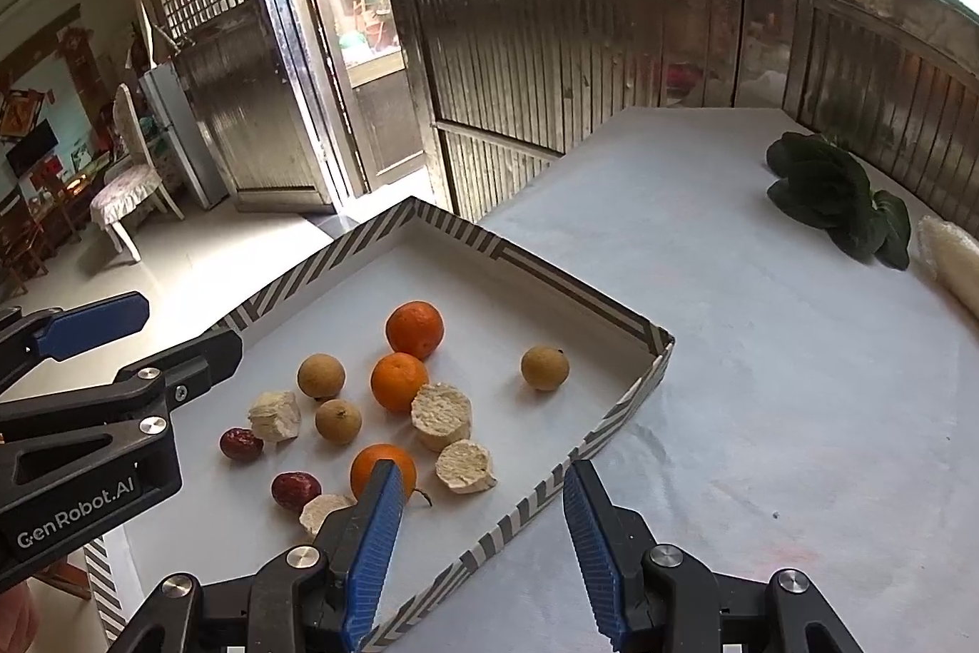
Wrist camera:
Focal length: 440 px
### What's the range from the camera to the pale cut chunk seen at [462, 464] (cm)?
Roughly 20.0 centimetres.

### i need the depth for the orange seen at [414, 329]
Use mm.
Roughly 242 millimetres.

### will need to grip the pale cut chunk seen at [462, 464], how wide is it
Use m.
Roughly 0.027 metres.

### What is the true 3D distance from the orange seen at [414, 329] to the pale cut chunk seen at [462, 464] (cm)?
Roughly 8.2 centimetres.

